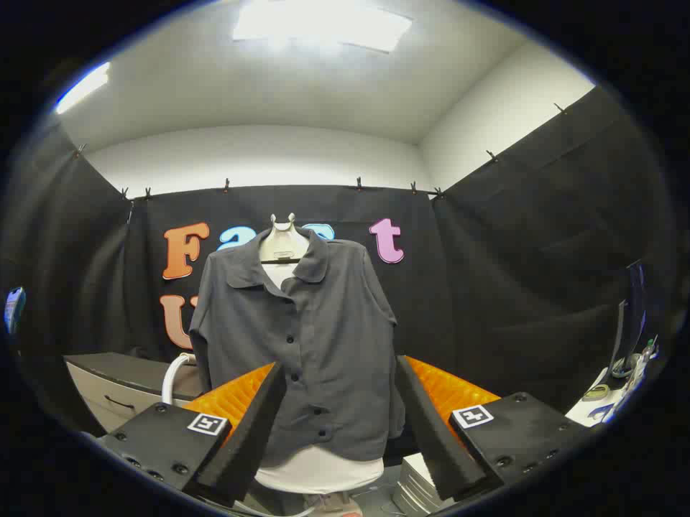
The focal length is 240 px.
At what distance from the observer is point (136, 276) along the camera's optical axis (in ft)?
3.054

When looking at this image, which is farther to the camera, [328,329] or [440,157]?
[440,157]

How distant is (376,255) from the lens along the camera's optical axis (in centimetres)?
128.5

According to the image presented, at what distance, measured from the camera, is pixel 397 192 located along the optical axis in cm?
157.6

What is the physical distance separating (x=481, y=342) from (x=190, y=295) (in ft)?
5.251

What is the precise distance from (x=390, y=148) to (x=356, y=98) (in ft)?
2.291

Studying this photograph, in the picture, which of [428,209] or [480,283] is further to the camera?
[428,209]

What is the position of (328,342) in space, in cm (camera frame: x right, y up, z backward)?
(-3.6, -20.7, -47.8)

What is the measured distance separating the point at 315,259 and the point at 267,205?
94.1 cm

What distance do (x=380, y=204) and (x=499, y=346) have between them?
123.1cm

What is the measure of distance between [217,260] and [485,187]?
1.494 meters

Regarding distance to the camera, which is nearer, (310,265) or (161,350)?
(310,265)

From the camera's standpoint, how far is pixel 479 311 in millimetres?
1158

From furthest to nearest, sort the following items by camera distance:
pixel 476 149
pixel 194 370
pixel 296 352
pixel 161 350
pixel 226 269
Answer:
1. pixel 476 149
2. pixel 161 350
3. pixel 194 370
4. pixel 226 269
5. pixel 296 352

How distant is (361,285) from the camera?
21.74 inches

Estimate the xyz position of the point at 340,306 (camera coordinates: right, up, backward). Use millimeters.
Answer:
(-10, -123, -519)

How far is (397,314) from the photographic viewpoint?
1221 mm

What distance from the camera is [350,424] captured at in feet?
1.266

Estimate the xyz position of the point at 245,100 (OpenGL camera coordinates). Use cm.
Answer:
(-89.8, 170.2, -155.2)

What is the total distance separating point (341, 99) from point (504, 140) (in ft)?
4.848

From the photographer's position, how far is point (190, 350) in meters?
0.908

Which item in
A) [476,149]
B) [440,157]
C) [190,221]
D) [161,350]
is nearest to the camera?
[161,350]

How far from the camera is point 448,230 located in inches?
57.91
